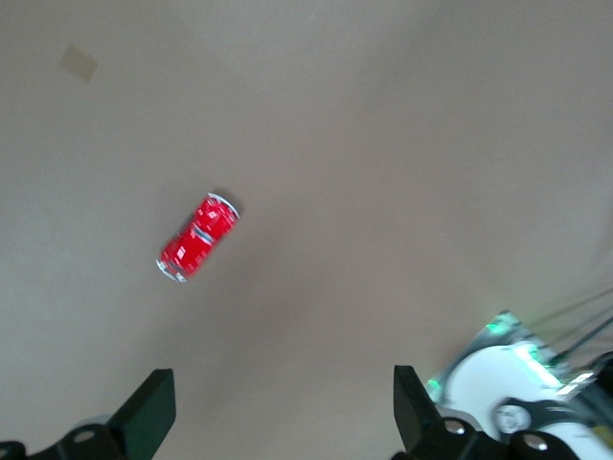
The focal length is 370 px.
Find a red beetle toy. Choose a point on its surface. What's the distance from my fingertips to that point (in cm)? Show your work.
Where the fingertips would meet: pixel (286, 374), depth ≈ 16.4 cm
Red beetle toy: pixel (198, 239), depth ≈ 42.3 cm
Forward = object depth - fingertip depth = 42.3 - 16.4 = 25.9 cm
Right of the fingertips ≈ -11.6 cm
Down from the fingertips ≈ -5.7 cm
Total distance = sqrt(forward^2 + right^2 + down^2) = sqrt(25.9^2 + (-11.6)^2 + (-5.7)^2) = 28.9 cm
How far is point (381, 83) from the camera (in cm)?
42.7
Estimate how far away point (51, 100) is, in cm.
37.4
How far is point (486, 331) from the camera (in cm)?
58.4
